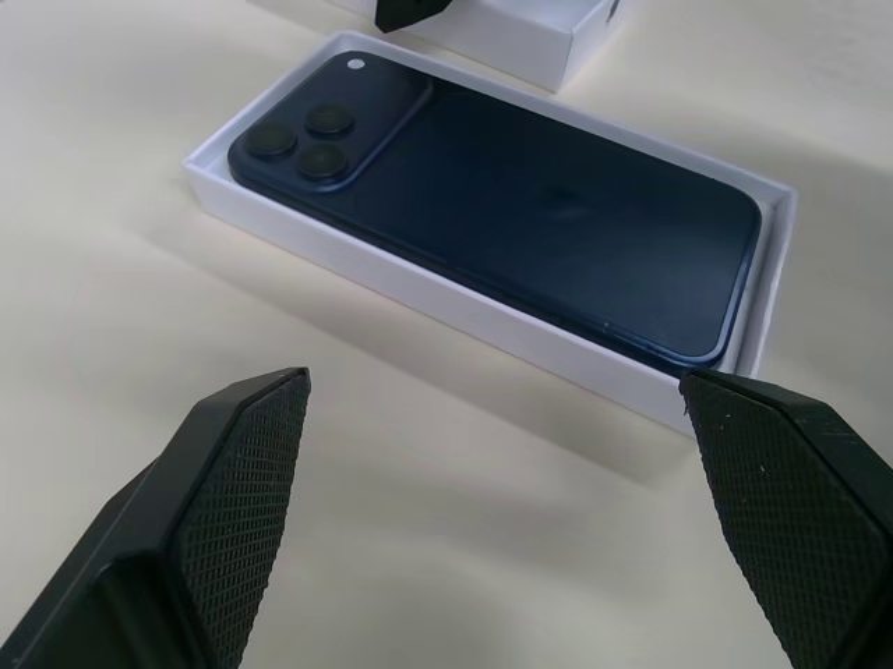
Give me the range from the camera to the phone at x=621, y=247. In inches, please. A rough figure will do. about 6 inches
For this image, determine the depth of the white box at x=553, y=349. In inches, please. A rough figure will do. about 5 inches
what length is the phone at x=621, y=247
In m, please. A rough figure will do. about 0.15 metres
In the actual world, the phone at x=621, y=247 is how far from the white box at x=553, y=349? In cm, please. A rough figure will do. about 4 centimetres
